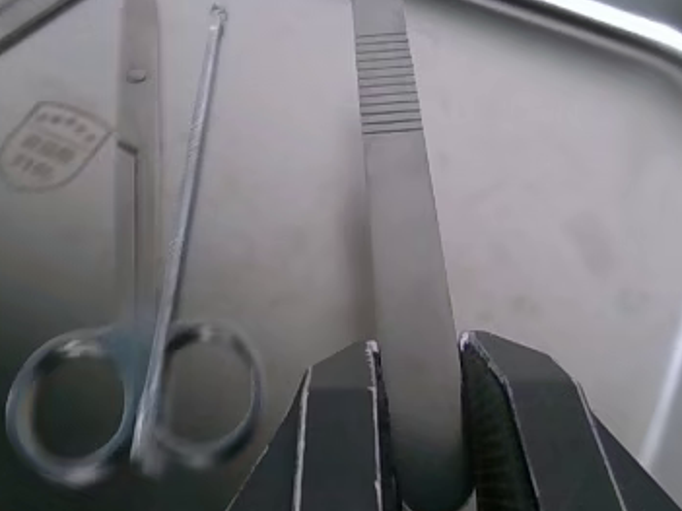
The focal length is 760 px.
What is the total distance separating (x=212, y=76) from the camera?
0.176 metres

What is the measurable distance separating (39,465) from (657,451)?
10.0cm

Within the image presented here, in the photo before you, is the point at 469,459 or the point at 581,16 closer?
the point at 469,459

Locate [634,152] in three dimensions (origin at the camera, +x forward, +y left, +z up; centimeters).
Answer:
(16.6, -6.4, 2.2)

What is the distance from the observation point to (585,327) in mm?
141

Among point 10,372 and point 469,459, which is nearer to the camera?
point 469,459

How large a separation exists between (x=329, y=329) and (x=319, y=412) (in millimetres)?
64

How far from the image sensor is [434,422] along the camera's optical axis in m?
0.087

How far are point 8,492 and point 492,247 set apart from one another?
3.79 inches

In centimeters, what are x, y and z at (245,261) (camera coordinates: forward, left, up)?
(14.7, 1.8, -0.1)

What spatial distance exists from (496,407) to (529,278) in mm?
74

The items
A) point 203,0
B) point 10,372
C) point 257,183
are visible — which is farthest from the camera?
point 203,0

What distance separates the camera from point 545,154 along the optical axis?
165 mm

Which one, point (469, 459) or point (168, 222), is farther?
point (168, 222)

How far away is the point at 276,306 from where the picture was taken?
141 millimetres

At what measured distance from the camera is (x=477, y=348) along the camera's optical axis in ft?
0.289

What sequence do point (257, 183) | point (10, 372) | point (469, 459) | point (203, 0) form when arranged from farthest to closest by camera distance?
point (203, 0)
point (257, 183)
point (10, 372)
point (469, 459)

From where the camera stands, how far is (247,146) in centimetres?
16.4

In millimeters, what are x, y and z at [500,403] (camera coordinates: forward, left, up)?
(76, -16, -15)

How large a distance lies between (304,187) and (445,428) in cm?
8.2

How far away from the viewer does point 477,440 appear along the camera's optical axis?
0.271 feet

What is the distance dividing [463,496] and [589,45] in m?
0.136

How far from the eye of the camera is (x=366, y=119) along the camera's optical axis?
0.121 meters
